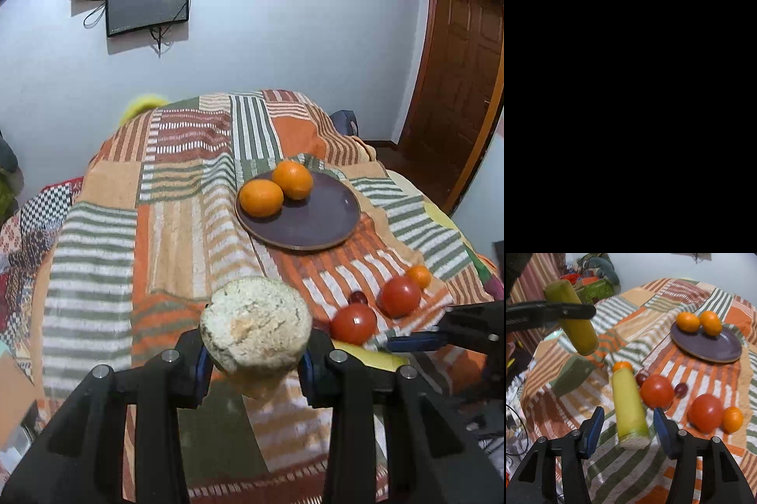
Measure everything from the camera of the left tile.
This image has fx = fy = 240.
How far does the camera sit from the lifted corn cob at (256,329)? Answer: Close to 7.5 cm.
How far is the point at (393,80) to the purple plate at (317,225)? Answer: Around 204.4 cm.
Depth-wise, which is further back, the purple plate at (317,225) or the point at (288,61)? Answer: The point at (288,61) is farther.
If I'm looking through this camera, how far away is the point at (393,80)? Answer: About 135.3 cm.
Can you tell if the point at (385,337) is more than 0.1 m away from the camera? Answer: yes
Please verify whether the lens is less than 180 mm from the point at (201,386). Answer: yes
